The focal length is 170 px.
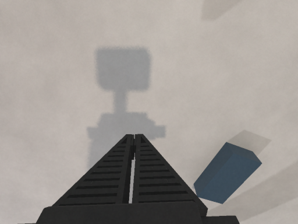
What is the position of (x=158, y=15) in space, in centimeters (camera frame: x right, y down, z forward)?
(1.0, -10.5, 18.0)

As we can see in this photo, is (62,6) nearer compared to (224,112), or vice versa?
(62,6)

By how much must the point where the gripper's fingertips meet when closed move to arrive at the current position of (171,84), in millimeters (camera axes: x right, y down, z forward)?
(42, -60, 77)

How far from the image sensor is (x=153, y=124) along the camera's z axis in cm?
24.5

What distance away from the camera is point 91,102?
229mm

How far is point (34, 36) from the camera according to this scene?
191 mm

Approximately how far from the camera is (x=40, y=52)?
19.9cm

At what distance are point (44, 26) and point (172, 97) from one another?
0.171 m

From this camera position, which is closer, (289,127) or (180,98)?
(180,98)

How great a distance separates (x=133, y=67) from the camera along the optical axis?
20.7 centimetres

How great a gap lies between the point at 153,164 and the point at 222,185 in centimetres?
21.9

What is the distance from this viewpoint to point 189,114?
237 mm

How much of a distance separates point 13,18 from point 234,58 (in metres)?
0.256

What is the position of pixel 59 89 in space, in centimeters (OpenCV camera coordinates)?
(-12.0, -3.0, 22.1)

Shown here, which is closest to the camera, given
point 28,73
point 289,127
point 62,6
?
point 62,6

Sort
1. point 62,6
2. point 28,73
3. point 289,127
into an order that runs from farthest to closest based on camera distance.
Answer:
point 289,127, point 28,73, point 62,6

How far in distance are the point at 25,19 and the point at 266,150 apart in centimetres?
37.3

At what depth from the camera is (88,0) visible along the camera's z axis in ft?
0.572

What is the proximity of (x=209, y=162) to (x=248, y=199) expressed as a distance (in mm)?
134

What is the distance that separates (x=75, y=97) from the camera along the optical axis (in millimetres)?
226

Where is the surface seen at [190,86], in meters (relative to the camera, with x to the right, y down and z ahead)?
(0.055, -0.032, 0.218)

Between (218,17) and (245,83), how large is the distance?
0.291 ft

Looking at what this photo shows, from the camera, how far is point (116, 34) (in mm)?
189

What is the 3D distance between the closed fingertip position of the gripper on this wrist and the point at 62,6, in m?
0.163

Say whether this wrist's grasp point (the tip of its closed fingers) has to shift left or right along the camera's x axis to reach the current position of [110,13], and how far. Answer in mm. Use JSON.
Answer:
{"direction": "left", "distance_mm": 30}

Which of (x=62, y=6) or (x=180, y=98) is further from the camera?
(x=180, y=98)
